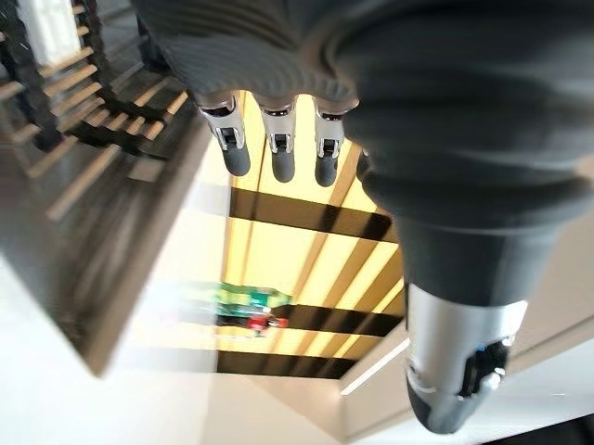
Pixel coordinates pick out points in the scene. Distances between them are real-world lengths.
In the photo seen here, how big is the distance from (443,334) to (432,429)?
4.4 cm

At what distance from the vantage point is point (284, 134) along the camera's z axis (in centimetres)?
15.9

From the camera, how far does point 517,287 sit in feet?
0.220

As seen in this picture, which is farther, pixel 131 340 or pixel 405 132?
pixel 131 340

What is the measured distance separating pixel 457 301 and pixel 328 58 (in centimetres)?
6.5

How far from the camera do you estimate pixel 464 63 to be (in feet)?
0.163

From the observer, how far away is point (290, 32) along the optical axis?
2.51 inches

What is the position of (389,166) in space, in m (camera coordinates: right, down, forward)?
(0.020, -0.017, 0.066)

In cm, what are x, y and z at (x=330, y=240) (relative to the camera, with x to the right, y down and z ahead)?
(8.2, 0.3, 84.9)

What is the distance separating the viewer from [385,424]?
3.481 feet

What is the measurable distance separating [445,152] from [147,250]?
0.691ft

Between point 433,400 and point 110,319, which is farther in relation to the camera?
point 110,319

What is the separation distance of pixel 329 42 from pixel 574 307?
0.755 m

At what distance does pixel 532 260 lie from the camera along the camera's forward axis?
0.207 ft

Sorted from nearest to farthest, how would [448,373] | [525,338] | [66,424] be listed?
[448,373] < [66,424] < [525,338]

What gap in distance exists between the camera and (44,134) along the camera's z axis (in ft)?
0.736

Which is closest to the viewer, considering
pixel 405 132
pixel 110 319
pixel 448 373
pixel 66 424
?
pixel 405 132

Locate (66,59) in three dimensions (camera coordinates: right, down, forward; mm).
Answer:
(-189, -144, 230)

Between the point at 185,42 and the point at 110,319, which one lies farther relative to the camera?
the point at 110,319

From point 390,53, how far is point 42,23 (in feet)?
0.880

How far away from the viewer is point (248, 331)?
0.909 meters

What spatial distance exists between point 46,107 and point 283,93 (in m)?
0.234

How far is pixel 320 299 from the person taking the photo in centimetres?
104.5
